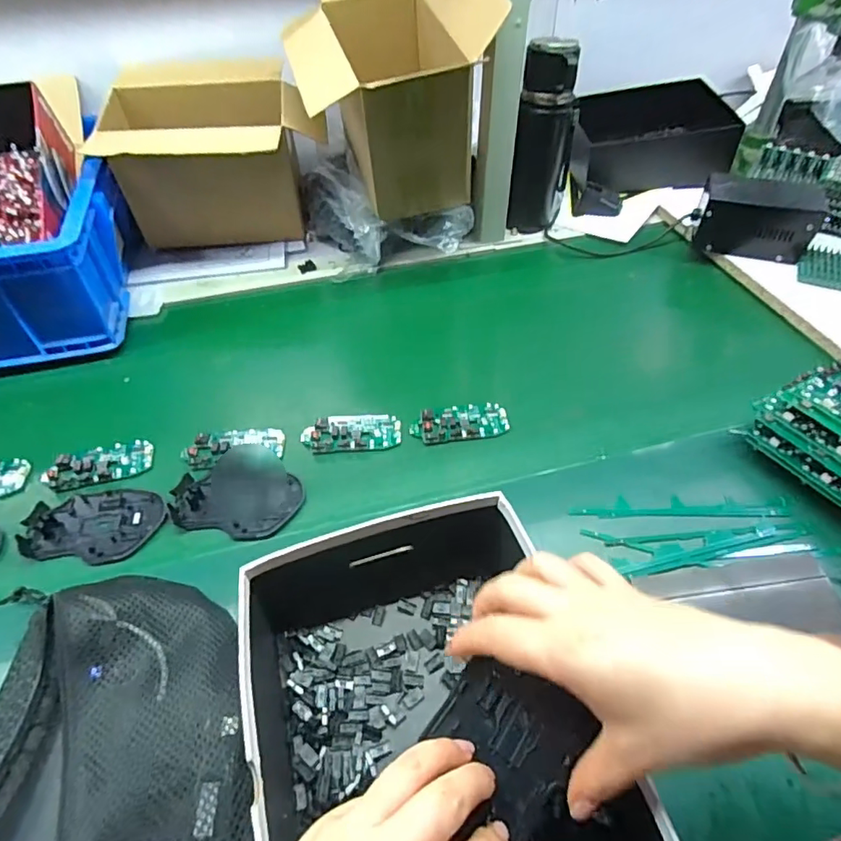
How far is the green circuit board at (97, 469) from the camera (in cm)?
52.1
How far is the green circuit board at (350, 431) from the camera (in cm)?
54.2
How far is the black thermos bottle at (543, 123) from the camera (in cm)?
74.2
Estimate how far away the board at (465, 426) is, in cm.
54.7
